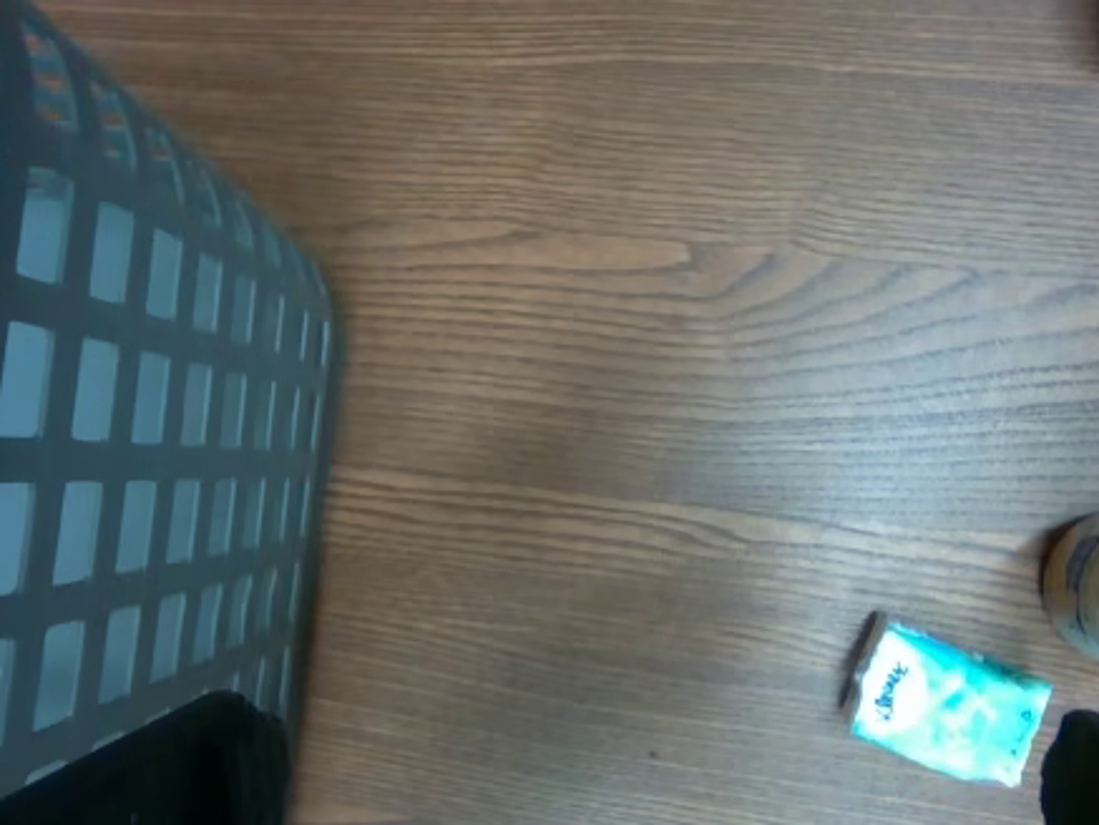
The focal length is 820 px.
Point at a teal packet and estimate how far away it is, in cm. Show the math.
Location: (941, 705)
Edges: (856, 670), (1030, 742)
Span in pixels = √((1030 − 856)² + (742 − 670)²) = 188 px
Real span ≈ 7.6 cm
Depth = focal length × real span ÷ span in pixels = 820 × 7.6 ÷ 188 = 33.1 cm
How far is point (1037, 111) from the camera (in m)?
0.375
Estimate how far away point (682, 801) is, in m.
0.379
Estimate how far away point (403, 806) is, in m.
0.390
